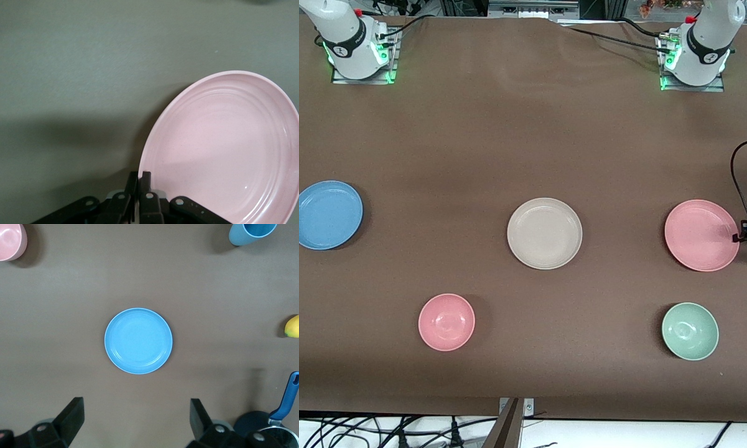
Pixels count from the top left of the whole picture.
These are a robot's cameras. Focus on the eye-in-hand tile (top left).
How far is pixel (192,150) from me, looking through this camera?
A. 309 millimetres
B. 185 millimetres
B.
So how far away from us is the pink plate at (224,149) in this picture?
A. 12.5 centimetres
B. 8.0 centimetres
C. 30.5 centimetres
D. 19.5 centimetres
D.
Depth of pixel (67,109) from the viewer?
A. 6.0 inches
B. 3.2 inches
A.
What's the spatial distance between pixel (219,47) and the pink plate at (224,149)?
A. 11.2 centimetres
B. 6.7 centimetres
A.
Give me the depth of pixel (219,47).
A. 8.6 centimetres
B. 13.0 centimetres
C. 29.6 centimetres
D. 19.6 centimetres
D.
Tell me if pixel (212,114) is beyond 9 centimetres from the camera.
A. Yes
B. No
A.
